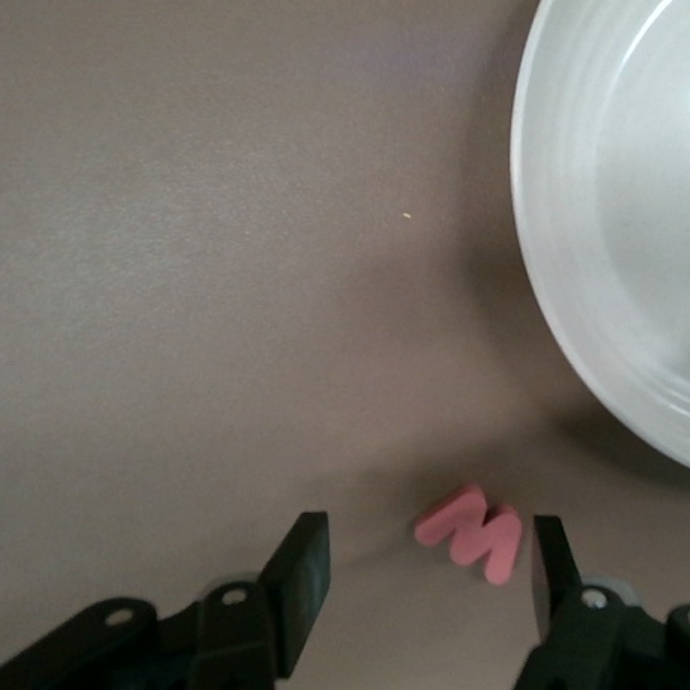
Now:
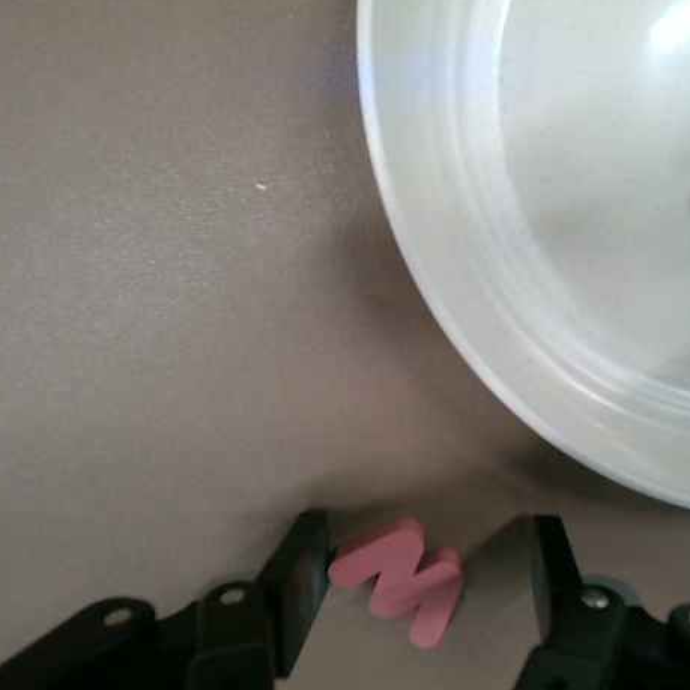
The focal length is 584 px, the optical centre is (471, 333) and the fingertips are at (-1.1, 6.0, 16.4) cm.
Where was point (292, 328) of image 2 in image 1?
[407, 330]
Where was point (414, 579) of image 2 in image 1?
[482, 531]
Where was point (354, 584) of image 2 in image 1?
[435, 541]
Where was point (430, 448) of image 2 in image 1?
[511, 427]
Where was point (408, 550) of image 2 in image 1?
[475, 509]
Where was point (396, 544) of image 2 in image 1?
[465, 505]
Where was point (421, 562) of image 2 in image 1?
[486, 517]
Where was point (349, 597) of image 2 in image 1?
[431, 551]
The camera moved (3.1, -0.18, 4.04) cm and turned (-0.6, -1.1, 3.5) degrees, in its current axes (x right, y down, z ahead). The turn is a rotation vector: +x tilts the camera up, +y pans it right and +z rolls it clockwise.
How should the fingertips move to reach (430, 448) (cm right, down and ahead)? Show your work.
Same point in image 1: (511, 427)
Lens distortion: small
Without the rotation = (511, 427) rotated by (0.6, 1.1, -3.5) degrees = (528, 418)
Disparity in x = 528 − 430 = 98 px
Pixels from centre = 528 − 471 = 57 px
Depth = (focal length × move right − pixels from centre × move ahead) / disparity = (584 × 3.1 − 57 × 4.04) / 98 = (1810.4 − 230.28) / 98 = 1580.12 / 98 = 16.1 cm
Right of the camera = (x − centre x) × depth / focal length = (430 − 471) × 16.1 / 584 = -1.1 cm
Down from the camera = (y − centre y) × depth / focal length = (448 − 333) × 16.1 / 584 = 3.2 cm
From the fingertips = (right, down, depth) − fingertips = (-1.1, 3.2, 16.1) − (-1.1, 6.0, 16.4) = (0.0, -2.8, -0.3) cm
Would the fingertips close on that exact spot? no
